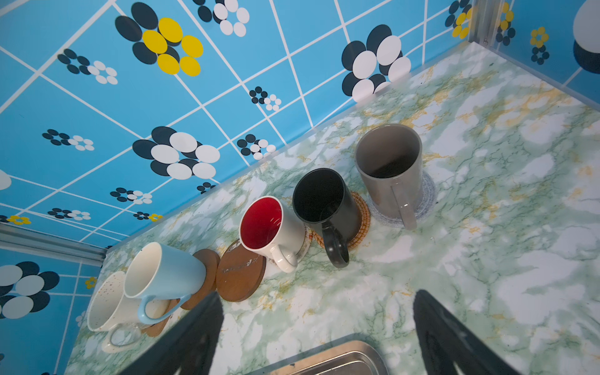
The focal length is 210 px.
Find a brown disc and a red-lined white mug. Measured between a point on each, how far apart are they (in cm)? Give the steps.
Brown disc: pixel (240, 271), depth ≈ 39.4 cm
Red-lined white mug: pixel (261, 229), depth ≈ 37.6 cm
Offset across the image ≈ 8.9 cm
Depth offset = 39.4 − 37.6 = 1.8 cm
Total distance = √(offset across the image² + depth offset²) = √(8.9² + 1.8²) = 9.1 cm
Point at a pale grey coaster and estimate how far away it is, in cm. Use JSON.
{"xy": [430, 196], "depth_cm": 32.2}
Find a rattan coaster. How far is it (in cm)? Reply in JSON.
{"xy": [363, 207], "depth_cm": 35.9}
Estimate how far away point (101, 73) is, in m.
0.364
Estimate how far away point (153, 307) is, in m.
0.401
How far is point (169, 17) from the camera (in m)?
0.336
